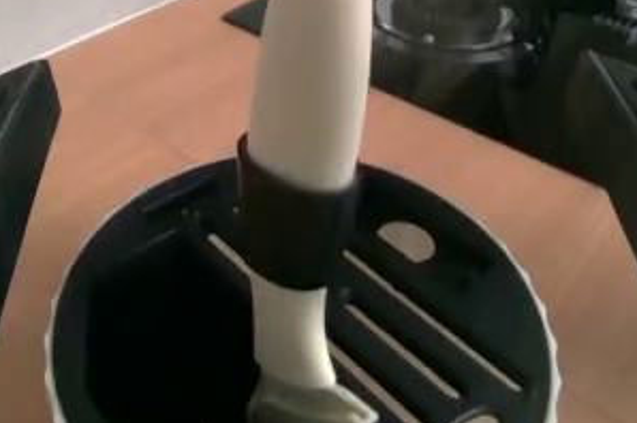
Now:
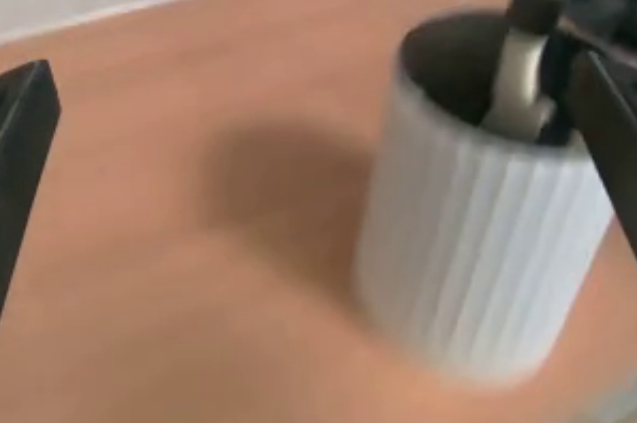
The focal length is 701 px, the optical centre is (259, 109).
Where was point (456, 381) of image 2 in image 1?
out of view
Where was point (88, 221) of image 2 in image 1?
out of view
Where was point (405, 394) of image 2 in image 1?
out of view
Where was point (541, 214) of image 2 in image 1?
out of view
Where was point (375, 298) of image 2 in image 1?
out of view
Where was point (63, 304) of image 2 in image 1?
out of view
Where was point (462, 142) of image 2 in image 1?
out of view
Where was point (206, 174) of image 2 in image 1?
out of view
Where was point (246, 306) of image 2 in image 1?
out of view
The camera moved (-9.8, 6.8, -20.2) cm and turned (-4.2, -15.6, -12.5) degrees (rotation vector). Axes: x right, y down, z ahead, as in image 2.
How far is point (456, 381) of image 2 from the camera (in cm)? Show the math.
In image 1: out of view, so can't triangulate
Depth by eye ≈ 45.9 cm
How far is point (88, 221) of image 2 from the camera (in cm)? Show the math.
In image 1: out of view, so can't triangulate
Depth by eye ≈ 54.7 cm
